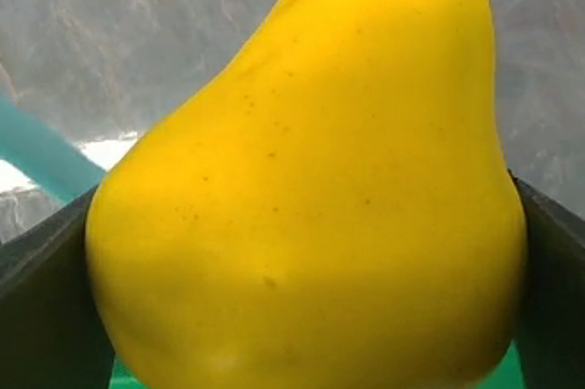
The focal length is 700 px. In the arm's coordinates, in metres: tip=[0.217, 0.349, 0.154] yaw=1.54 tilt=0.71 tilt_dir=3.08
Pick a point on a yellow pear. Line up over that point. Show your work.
Yellow pear: at (306, 242)
Going straight down, the gripper lands at: (316, 197)
Offset right in the image: about -0.002 m
Offset up in the image: about 0.007 m (as if seen from straight overhead; perspective puts the point's pixel below the landing spot)
Image right, in the arm's axes = (cos(yaw), sin(yaw)) = (cos(1.54), sin(1.54)) = (0.031, 1.000)
Image up, in the arm's axes = (-sin(yaw), cos(yaw)) = (-1.000, 0.031)
Move = offset right * image right + offset up * image up = -0.002 * (0.031, 1.000) + 0.007 * (-1.000, 0.031) = (-0.007, -0.002) m
Target = tip + move = (0.217, 0.349) + (-0.007, -0.002) = (0.210, 0.347) m
Length of the move = sqrt((-0.007)^2 + (-0.002)^2) = 0.007 m
Lined up to begin with (within 0.02 m)? 0.007 < 0.02, so yes
